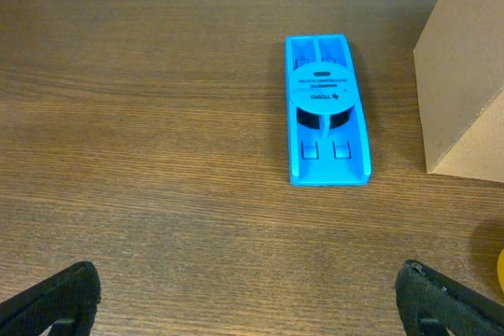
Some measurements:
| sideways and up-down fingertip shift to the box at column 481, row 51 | Right 130 millimetres, up 57 millimetres |
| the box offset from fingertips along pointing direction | 110 millimetres |
